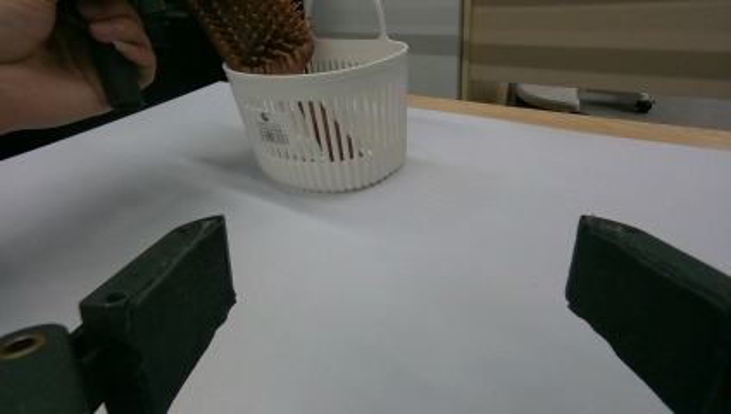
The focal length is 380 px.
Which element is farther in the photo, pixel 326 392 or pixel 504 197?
pixel 504 197

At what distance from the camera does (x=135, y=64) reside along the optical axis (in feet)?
0.962

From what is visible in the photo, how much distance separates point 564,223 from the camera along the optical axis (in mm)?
257

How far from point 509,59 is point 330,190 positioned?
1293mm

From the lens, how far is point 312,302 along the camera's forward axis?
0.726ft

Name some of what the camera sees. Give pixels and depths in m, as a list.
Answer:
- basket (318, 130): 0.281 m

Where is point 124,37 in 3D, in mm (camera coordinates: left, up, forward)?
(180, 128, 280)

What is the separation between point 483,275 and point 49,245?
0.331 metres

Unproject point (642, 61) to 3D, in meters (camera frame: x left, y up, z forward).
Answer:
(-0.853, 0.447, 1.142)

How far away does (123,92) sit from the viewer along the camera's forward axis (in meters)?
0.285

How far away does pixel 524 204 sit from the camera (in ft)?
0.916

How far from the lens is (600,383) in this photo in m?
0.165

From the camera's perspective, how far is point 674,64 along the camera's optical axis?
110.4 centimetres

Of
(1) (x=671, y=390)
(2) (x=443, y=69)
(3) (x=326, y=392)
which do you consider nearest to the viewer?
(1) (x=671, y=390)

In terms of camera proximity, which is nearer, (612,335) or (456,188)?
(612,335)

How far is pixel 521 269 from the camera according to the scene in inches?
8.90

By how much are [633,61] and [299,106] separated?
1.307 meters

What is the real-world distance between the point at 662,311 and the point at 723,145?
0.409 meters
